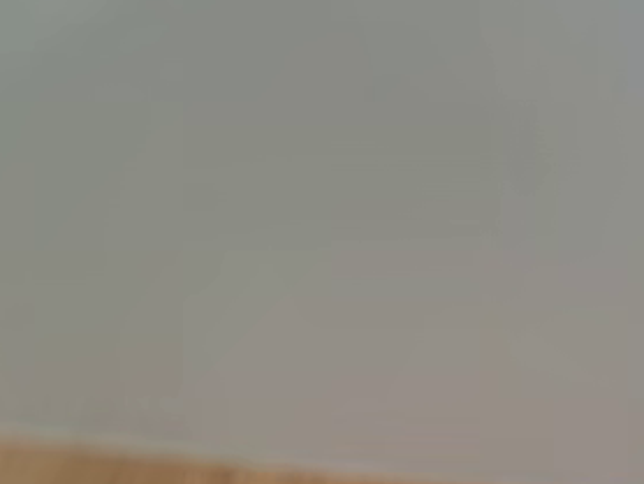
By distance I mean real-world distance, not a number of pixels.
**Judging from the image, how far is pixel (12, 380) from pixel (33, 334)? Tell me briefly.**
Around 3.0 centimetres.

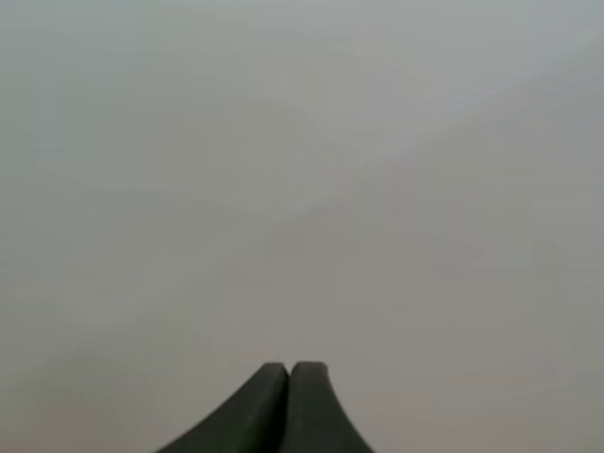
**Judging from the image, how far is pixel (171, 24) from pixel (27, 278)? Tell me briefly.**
Around 19.5 centimetres.

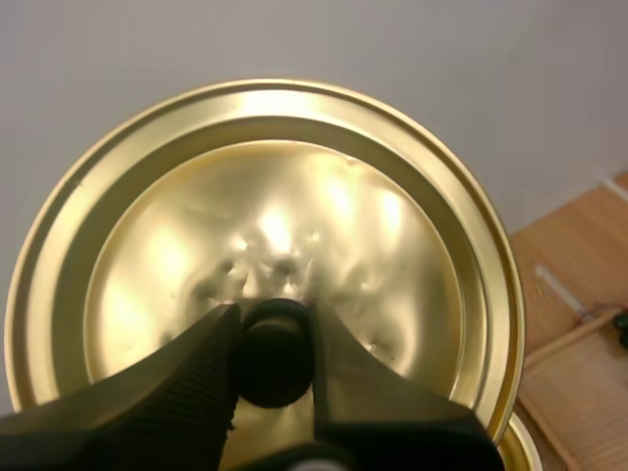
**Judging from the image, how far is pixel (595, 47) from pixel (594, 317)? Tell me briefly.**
Around 30.2 centimetres.

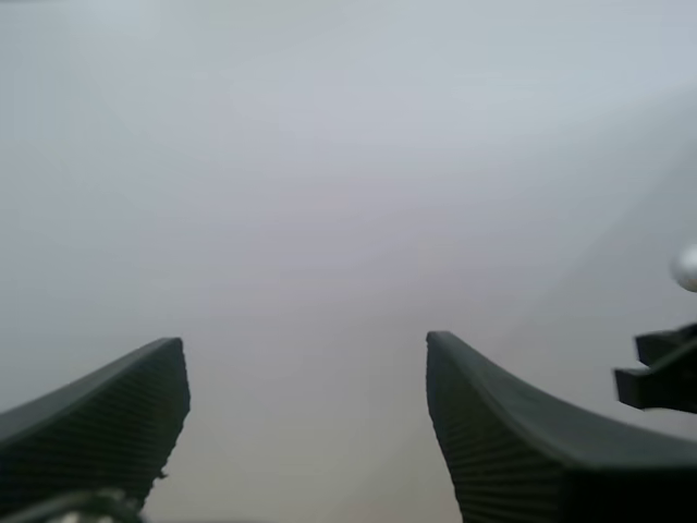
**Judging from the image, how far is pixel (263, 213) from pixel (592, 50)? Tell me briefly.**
Around 49.8 centimetres.

